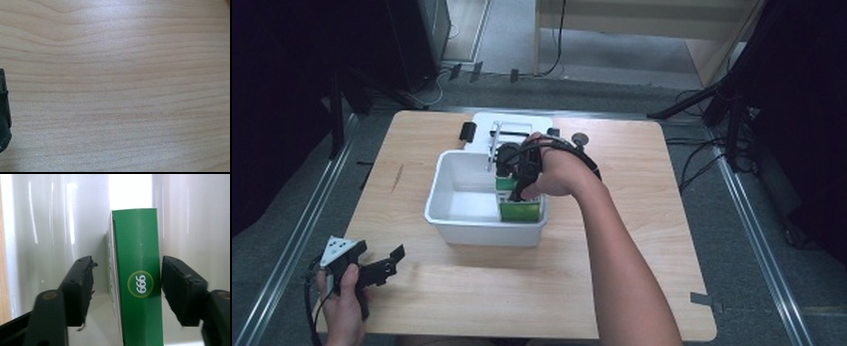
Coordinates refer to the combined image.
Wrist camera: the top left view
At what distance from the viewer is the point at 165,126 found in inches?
5.71

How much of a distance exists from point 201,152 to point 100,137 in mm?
55

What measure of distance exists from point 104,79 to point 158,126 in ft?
0.136

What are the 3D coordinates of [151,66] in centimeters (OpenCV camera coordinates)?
(2.4, -1.3, 16.9)

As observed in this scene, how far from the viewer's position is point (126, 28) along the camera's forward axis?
0.603 feet

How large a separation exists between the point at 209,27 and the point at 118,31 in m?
0.080

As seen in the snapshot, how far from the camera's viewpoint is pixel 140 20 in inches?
7.61

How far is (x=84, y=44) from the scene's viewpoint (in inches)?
6.51

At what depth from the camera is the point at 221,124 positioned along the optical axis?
0.155 m

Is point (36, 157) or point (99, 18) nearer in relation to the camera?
point (36, 157)

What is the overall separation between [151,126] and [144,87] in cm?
2.6

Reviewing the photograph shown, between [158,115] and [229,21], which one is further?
[229,21]

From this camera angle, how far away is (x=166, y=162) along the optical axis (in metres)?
0.133

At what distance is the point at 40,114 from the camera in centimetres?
13.1

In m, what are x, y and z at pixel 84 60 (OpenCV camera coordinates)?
(-0.019, -0.016, 0.158)

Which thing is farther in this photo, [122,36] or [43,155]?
[122,36]

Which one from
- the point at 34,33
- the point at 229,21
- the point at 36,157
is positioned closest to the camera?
the point at 36,157

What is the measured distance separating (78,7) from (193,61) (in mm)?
92

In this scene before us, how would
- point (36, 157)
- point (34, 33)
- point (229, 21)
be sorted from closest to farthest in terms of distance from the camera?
point (36, 157)
point (34, 33)
point (229, 21)

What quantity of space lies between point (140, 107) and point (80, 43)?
5.8cm

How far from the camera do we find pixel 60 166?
119mm

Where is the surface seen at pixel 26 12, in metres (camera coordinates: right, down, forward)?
(-0.060, -0.050, 0.169)

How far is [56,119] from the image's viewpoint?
13.1 cm
